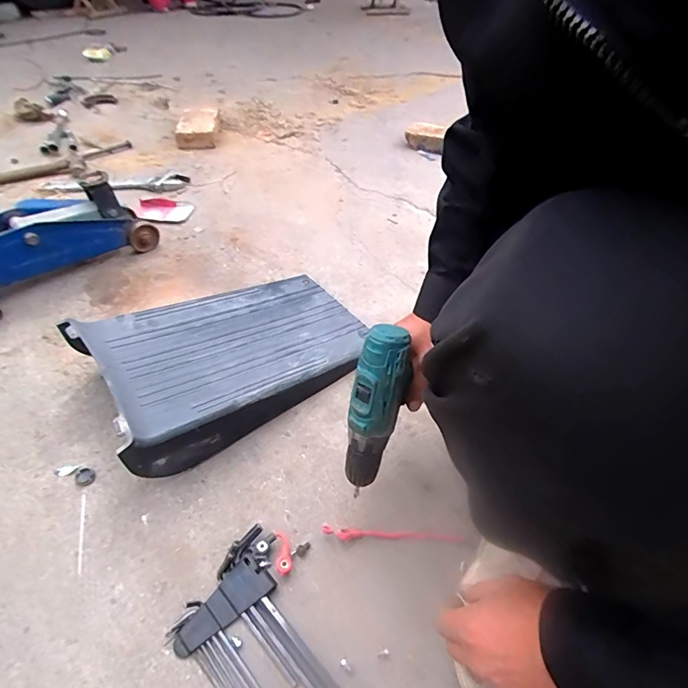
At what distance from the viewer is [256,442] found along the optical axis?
23.85 inches

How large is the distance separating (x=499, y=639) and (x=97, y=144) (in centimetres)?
154.7

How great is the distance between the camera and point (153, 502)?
545mm

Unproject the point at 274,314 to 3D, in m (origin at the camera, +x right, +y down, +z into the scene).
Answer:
(-0.118, -0.050, 0.730)

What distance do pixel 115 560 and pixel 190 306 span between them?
0.37 metres

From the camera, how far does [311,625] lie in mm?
455

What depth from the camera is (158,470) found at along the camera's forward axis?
53.5 centimetres

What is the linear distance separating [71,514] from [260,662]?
290mm

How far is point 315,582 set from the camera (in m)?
0.48

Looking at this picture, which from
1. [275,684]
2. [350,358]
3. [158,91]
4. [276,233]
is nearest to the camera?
[275,684]

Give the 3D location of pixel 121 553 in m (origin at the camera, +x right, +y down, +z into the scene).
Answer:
(-0.258, 0.242, 0.501)

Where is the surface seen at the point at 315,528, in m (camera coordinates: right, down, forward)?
(-0.034, 0.222, 0.523)

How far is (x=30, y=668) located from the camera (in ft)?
1.40

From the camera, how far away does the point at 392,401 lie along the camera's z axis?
454 millimetres

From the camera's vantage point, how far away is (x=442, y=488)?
1.809ft

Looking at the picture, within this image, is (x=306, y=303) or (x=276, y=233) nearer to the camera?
(x=306, y=303)

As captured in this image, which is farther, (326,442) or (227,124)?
(227,124)

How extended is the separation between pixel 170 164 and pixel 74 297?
597 millimetres

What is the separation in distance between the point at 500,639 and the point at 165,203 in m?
1.03

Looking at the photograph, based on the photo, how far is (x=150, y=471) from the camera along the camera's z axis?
1.728 ft

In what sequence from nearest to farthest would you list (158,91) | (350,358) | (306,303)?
1. (350,358)
2. (306,303)
3. (158,91)

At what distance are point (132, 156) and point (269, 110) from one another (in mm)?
530

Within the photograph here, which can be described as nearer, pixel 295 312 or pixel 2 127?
pixel 295 312
